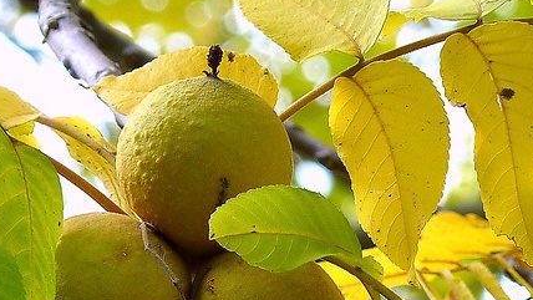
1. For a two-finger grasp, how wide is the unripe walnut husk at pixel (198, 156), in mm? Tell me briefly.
Something like 52mm.
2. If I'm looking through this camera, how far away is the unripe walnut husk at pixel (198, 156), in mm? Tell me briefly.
It's roughly 463mm from the lens.
